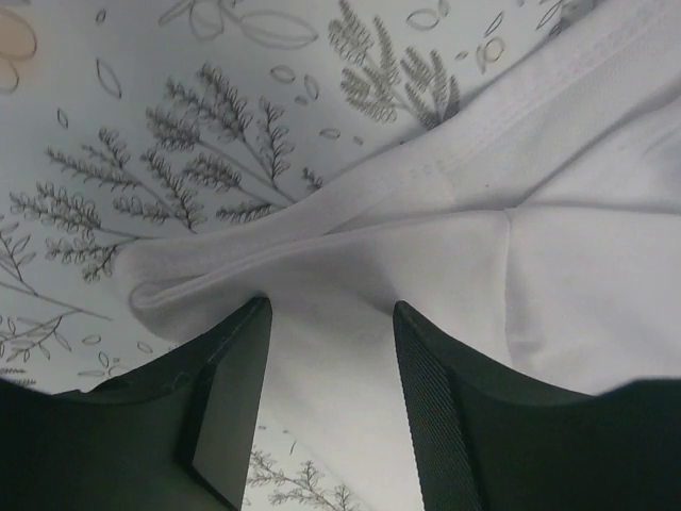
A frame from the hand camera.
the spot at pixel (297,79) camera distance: 4.7 inches
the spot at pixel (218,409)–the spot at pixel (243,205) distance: 2.6 inches
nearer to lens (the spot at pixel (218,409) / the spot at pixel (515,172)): The spot at pixel (218,409)
